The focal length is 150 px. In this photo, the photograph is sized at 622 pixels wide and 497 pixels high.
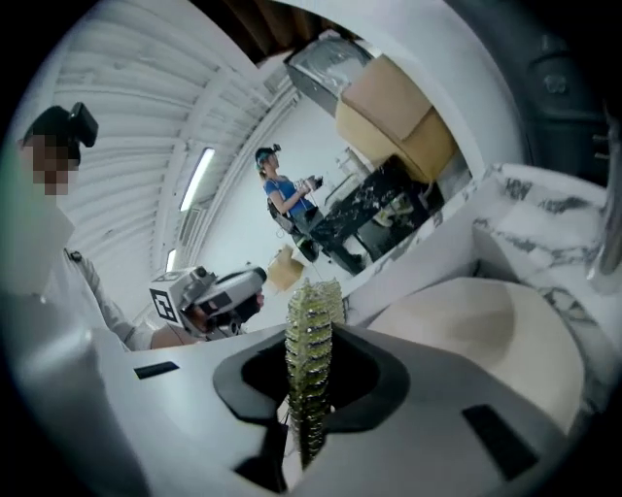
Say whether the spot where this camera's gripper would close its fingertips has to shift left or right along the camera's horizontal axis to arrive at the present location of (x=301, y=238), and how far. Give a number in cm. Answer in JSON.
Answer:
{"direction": "left", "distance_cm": 11.4}

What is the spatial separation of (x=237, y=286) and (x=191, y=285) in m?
0.081

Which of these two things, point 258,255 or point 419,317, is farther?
point 258,255

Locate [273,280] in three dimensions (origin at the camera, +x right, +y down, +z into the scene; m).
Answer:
(-0.866, 0.640, 3.138)

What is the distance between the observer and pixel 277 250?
12.575 feet

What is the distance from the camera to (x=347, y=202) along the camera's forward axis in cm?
62.0

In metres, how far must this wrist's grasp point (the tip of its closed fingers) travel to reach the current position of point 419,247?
0.204

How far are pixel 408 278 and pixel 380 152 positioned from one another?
0.674 m

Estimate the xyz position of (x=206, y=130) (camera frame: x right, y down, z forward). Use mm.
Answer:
(-1722, -1950, 1671)

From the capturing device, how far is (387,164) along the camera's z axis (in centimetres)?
52.6

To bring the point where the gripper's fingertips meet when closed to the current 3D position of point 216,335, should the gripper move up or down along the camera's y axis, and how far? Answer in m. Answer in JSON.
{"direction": "down", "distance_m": 0.082}

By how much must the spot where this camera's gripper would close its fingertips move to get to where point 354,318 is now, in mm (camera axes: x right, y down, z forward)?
(91, 87, 175)

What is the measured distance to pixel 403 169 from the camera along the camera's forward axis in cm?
52.7

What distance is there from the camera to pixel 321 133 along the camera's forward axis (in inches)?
99.96

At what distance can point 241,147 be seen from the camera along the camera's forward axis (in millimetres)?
2761

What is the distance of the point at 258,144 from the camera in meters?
2.646

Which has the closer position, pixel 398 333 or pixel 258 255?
pixel 398 333

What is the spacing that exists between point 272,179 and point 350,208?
1060 millimetres

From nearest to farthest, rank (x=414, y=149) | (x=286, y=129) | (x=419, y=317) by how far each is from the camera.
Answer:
(x=419, y=317) < (x=414, y=149) < (x=286, y=129)

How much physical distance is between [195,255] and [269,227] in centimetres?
256.3

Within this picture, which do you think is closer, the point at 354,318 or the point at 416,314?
the point at 416,314

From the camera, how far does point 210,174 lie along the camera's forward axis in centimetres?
264.4

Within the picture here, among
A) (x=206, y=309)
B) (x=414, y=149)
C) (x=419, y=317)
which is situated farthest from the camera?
(x=414, y=149)

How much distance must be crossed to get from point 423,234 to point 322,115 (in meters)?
3.506

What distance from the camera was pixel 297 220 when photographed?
1391mm

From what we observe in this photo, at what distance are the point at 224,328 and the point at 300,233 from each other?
4.437ft

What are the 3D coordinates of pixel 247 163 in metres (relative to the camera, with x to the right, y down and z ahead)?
(-1.537, -2.046, 2.988)
